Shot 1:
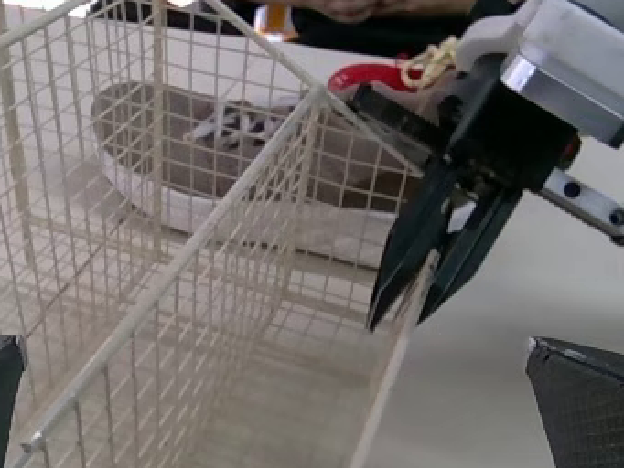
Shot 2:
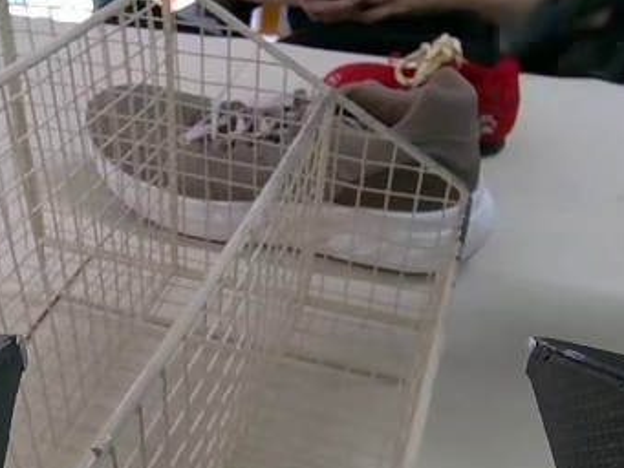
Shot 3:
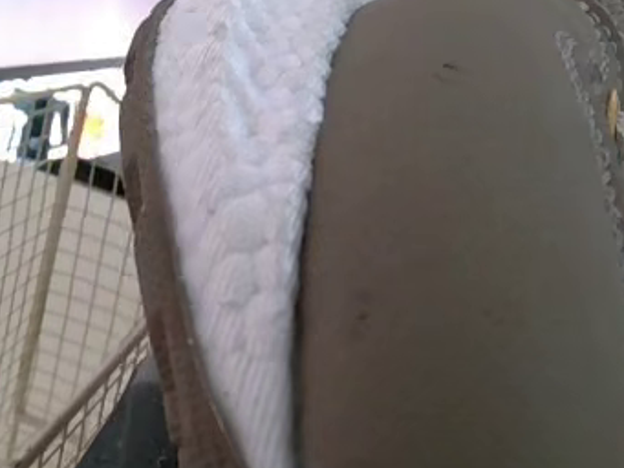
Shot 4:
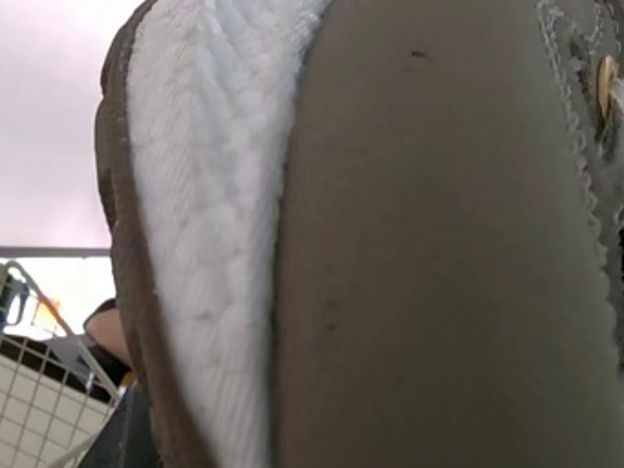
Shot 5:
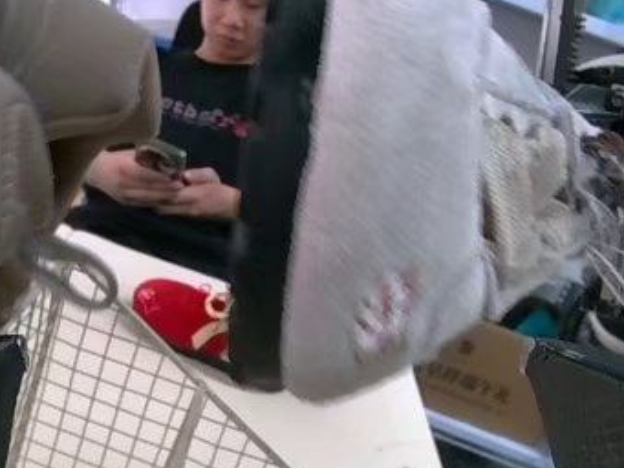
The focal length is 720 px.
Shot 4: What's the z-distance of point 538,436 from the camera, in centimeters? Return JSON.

{"value_cm": 5.7}

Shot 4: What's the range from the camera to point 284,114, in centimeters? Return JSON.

{"value_cm": 7.0}

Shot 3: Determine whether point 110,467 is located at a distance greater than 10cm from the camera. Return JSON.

{"value": false}

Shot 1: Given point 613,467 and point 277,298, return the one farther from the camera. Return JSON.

{"value": "point 277,298"}

